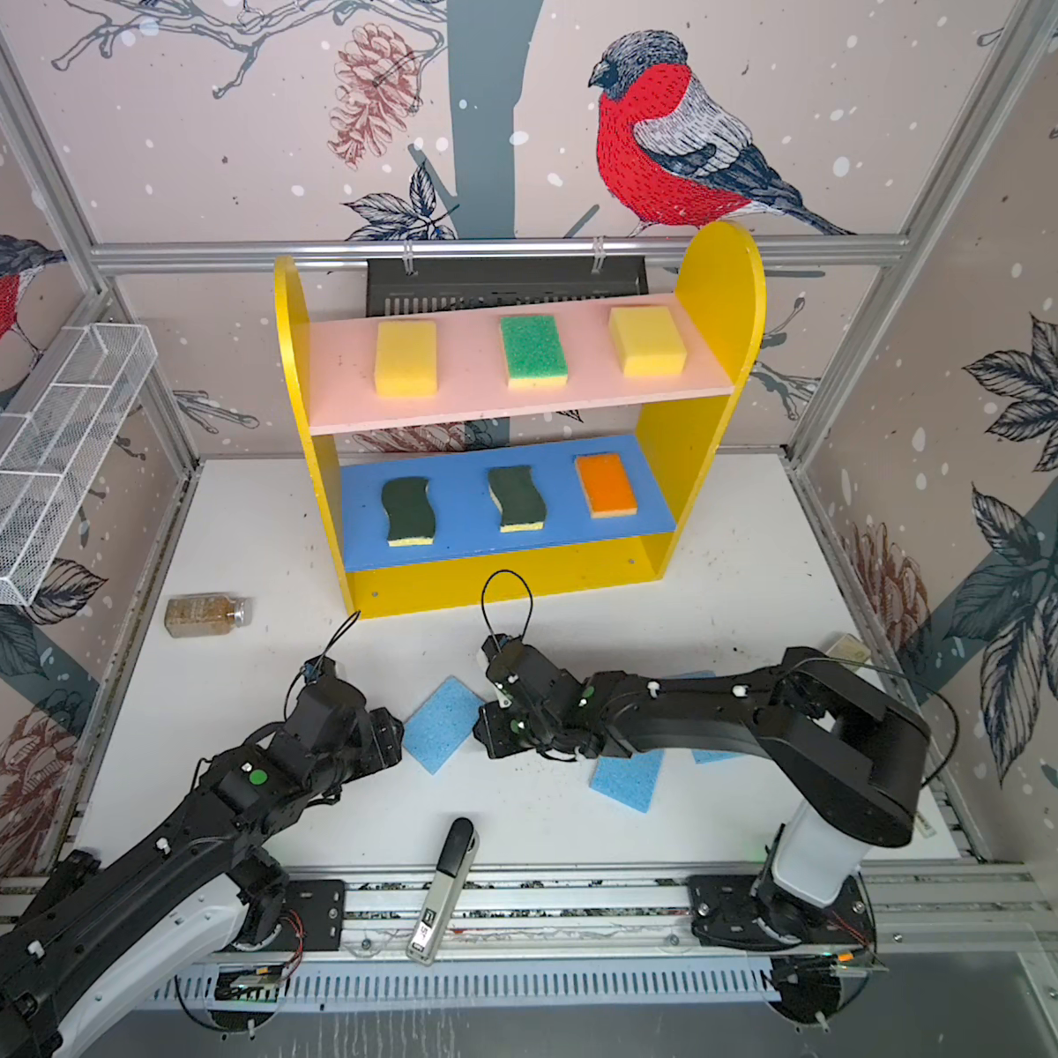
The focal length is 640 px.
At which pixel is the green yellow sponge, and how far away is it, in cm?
(534, 360), 73.9 cm
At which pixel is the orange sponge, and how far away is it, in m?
(608, 492), 0.967 m
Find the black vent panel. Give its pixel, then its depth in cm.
(395, 287), 95.6 cm
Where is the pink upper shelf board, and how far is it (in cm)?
(470, 367), 75.8 cm
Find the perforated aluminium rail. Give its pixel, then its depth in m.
(685, 983), 0.705 m
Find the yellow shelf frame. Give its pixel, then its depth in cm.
(733, 300), 68.5 cm
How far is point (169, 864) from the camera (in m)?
0.506
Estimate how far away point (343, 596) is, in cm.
95.4
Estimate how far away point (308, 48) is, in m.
0.781
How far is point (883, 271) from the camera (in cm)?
97.0
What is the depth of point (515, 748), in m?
0.790
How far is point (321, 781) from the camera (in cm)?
65.2
